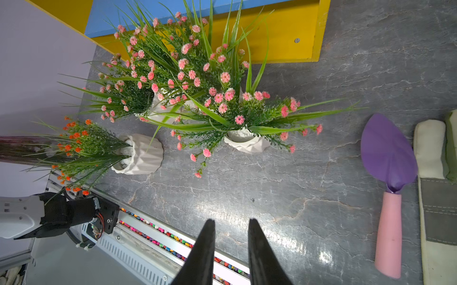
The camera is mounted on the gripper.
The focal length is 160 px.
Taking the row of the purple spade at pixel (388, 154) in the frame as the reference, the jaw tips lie below it.
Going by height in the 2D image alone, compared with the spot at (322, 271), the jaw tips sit higher.
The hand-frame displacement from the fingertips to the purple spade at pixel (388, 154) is 22.0 cm right, 3.1 cm down and 13.0 cm forward.
